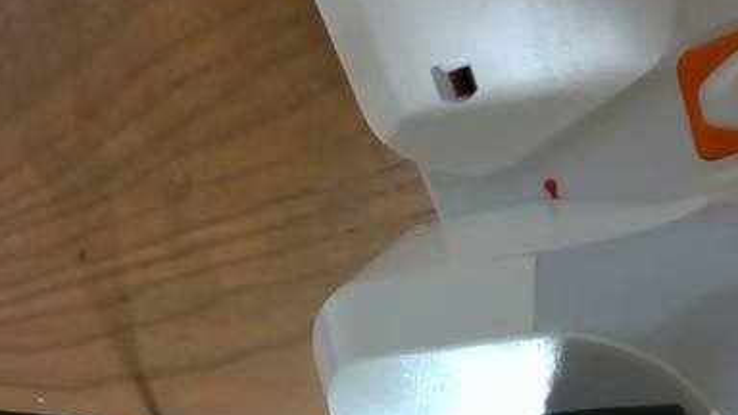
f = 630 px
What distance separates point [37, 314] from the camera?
Close to 22.0 centimeters.

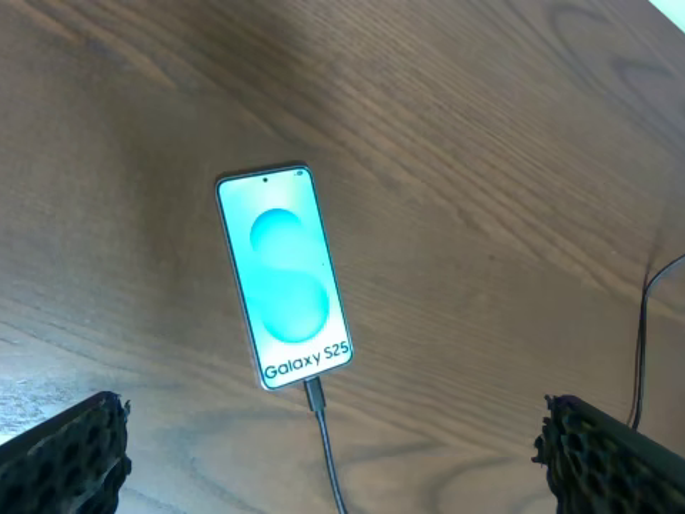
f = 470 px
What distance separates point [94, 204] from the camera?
Close to 27.7 centimeters.

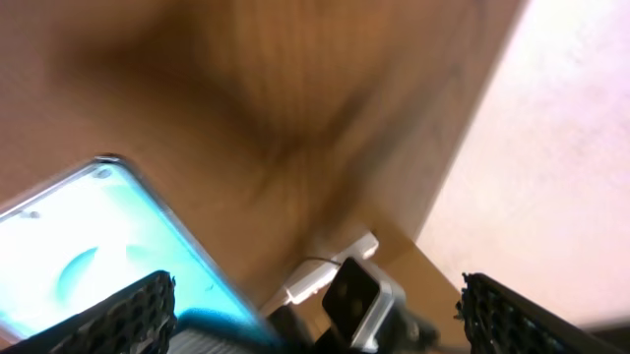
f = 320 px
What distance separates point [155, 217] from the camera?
Close to 12.7 centimeters.

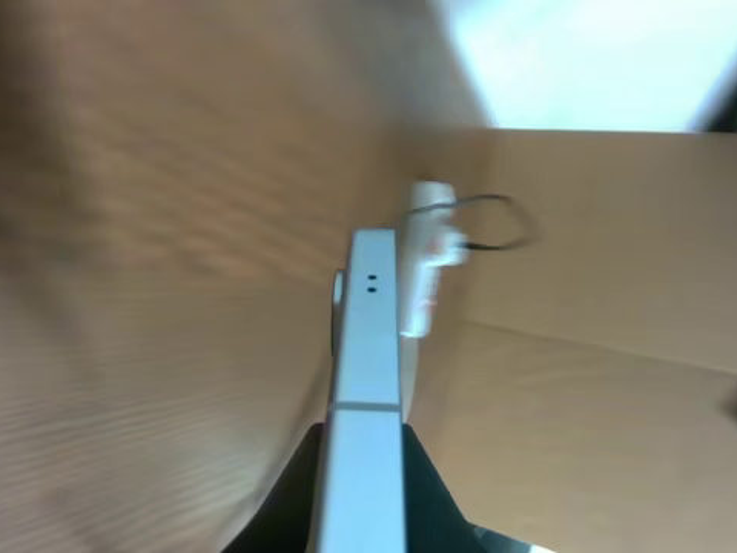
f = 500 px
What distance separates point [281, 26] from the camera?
Close to 33.7 centimeters.

